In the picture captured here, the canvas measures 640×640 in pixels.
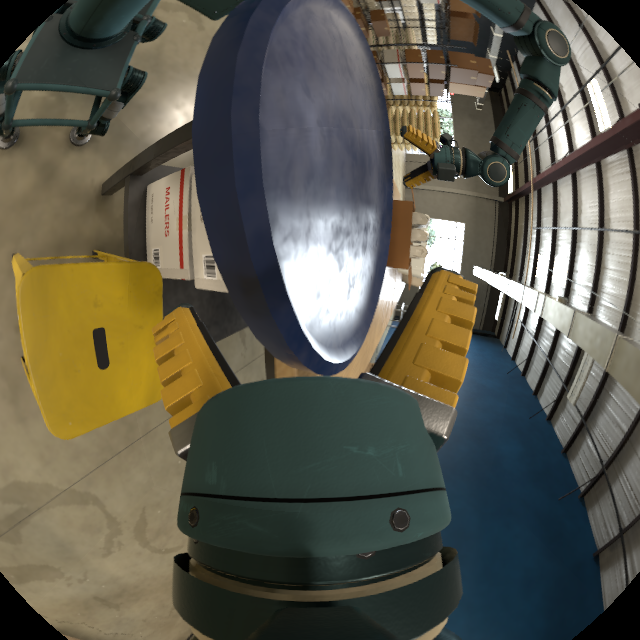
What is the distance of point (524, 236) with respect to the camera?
8124 millimetres

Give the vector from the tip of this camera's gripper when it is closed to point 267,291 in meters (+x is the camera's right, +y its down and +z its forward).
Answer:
(-0.032, -0.014, 0.049)

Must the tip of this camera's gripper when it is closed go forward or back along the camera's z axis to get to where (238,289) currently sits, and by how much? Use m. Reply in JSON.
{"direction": "forward", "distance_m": 0.054}

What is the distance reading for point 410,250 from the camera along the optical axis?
1.006 m

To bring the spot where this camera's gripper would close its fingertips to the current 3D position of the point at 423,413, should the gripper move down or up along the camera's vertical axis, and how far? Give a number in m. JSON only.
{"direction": "down", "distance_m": 0.028}

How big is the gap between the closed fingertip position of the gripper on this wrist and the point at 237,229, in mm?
69

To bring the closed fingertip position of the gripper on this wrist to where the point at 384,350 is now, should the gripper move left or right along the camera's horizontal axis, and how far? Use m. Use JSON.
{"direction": "right", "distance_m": 0.025}

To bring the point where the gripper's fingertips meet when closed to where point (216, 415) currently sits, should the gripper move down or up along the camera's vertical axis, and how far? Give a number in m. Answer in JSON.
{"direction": "down", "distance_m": 0.025}

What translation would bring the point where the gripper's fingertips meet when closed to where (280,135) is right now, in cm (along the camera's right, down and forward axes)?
(-2.6, -14.0, 3.6)

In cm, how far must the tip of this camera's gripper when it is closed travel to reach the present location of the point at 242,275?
6.8

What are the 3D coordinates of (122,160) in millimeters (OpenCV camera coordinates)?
(-804, -649, 613)

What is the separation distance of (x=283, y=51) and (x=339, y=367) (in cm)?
40.2

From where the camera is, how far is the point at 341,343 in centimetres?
40.9

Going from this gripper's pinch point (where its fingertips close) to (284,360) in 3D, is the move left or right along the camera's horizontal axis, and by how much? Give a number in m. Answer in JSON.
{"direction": "left", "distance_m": 0.033}

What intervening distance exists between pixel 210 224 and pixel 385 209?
61.4 centimetres

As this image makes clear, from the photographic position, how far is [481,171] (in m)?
0.347

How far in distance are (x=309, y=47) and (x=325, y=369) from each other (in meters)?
0.391

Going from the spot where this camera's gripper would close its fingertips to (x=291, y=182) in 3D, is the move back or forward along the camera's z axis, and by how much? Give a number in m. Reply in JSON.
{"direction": "forward", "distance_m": 0.066}

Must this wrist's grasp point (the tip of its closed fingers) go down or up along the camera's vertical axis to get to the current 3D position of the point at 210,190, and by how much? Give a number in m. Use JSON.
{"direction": "up", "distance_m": 0.074}

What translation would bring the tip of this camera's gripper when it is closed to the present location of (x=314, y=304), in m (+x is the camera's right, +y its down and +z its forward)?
(-0.001, -0.012, 0.156)
